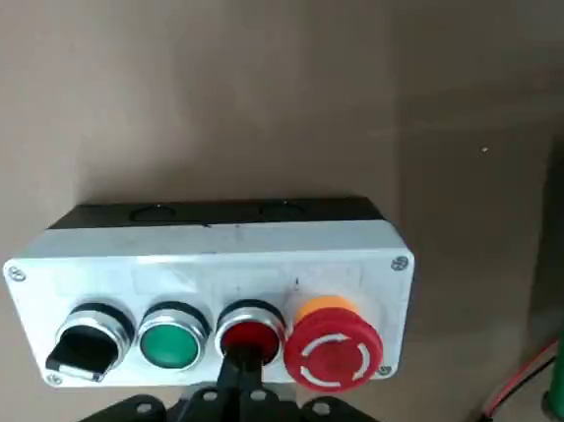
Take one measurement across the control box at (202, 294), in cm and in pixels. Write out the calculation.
Real size ≈ 16.8 cm
Opposite edges: (11, 294), (408, 294)
Size in pixels = 408 - 11 = 397 px
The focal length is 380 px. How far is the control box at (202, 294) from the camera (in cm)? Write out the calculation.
Depth = focal length × real size / size in pixels = 380 × 16.8 / 397 = 16.1 cm
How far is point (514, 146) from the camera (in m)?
0.20
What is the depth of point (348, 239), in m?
0.16
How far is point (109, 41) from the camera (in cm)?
17.8
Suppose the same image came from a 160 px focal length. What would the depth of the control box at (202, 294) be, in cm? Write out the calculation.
Depth = focal length × real size / size in pixels = 160 × 16.8 / 397 = 6.8 cm
